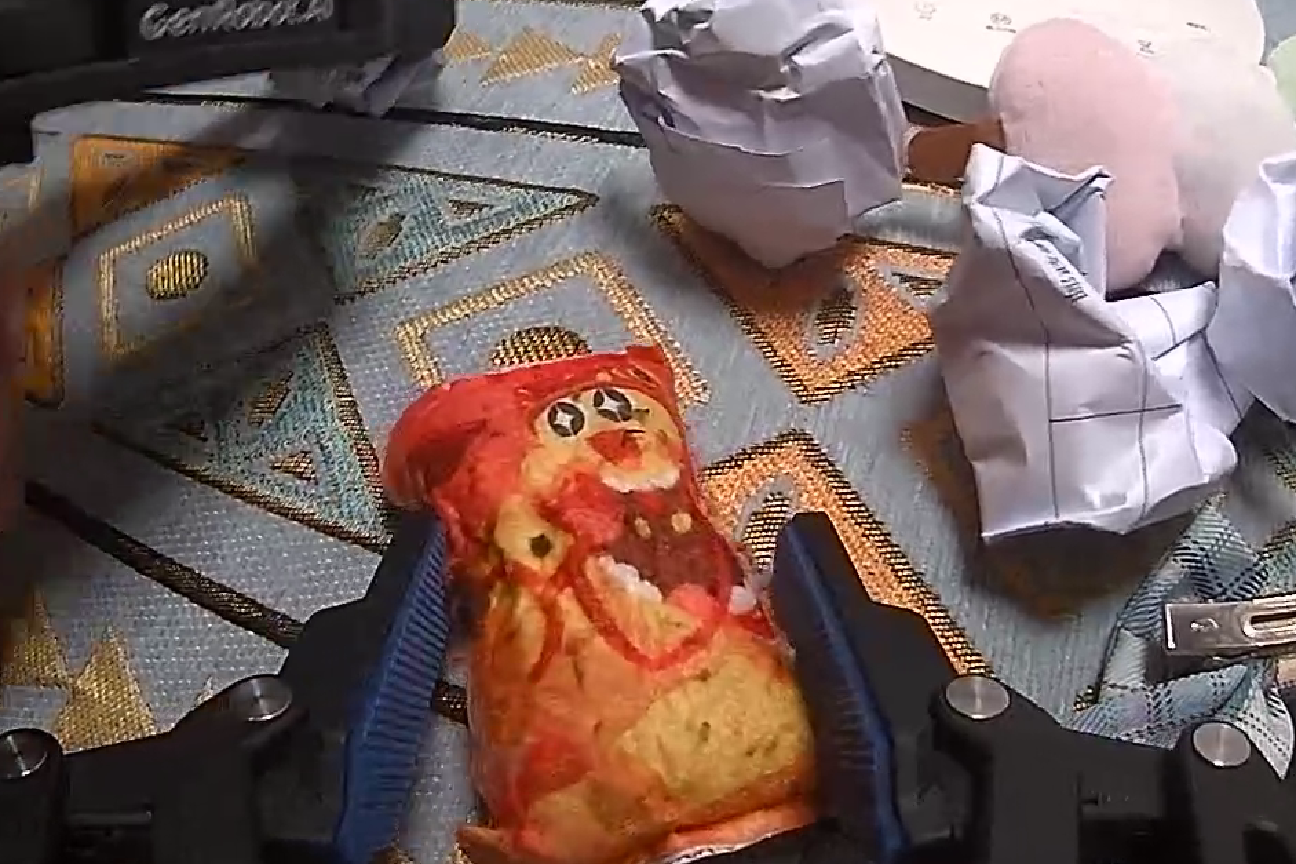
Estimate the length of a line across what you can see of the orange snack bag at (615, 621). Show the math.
Actual size ≈ 4.0 cm
Opposite edges: (468, 652), (756, 592)
Apparent size = √((756 - 468)² + (652 - 592)²) = 294 px
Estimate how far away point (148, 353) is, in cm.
17.3
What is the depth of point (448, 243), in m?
0.181
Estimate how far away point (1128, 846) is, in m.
0.062
